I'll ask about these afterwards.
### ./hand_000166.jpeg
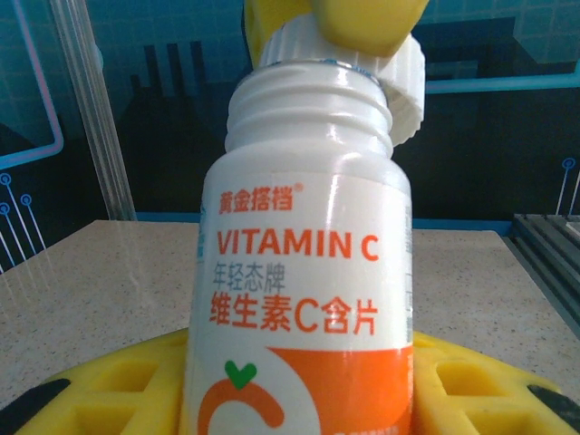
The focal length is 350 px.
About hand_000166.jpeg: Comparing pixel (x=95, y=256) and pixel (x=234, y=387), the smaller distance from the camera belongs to pixel (x=234, y=387).
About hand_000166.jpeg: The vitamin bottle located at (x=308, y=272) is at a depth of 5.2 cm.
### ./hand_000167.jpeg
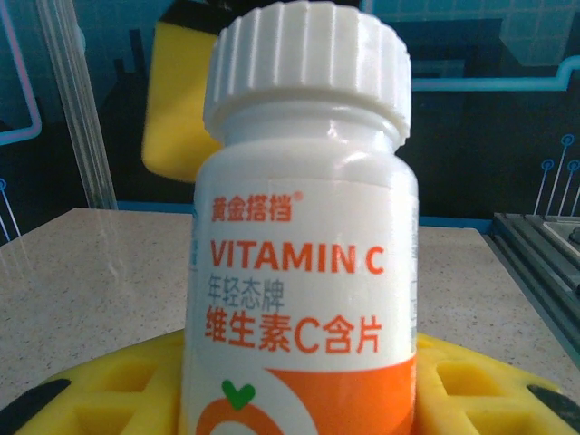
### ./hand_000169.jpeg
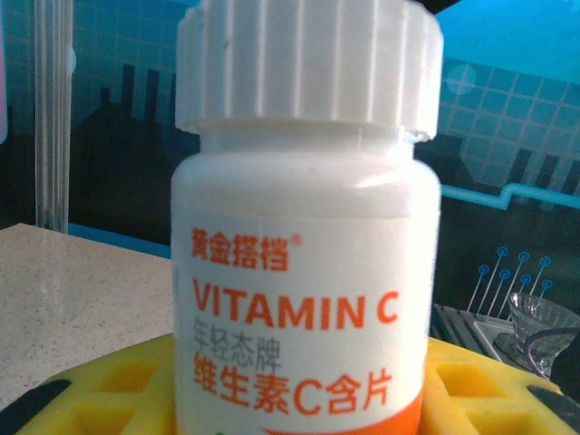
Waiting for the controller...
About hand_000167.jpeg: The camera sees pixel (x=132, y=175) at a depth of 68.9 cm.
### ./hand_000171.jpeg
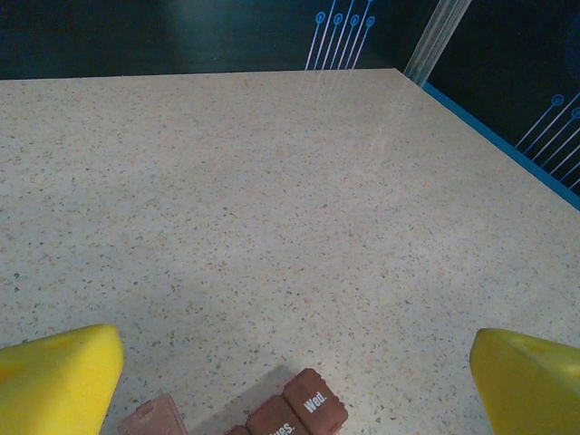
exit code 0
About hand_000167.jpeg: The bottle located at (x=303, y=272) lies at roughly 4.8 cm from the camera.
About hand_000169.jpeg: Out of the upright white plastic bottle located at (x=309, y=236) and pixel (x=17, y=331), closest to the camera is the upright white plastic bottle located at (x=309, y=236).
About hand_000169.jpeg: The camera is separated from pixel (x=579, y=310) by 61.2 cm.
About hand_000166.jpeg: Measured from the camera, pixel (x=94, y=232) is 62.6 cm away.
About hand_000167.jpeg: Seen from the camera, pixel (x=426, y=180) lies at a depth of 58.8 cm.
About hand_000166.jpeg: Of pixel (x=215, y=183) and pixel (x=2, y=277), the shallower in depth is pixel (x=215, y=183).
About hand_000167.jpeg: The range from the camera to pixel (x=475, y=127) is 54.3 cm.
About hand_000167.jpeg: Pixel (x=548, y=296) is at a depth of 39.9 cm.
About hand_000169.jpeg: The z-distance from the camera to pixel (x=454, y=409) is 5.5 cm.
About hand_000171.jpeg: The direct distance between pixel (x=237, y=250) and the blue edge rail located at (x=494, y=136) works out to 57.5 cm.
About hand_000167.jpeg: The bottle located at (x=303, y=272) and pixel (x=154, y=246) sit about 50.4 cm from each other.
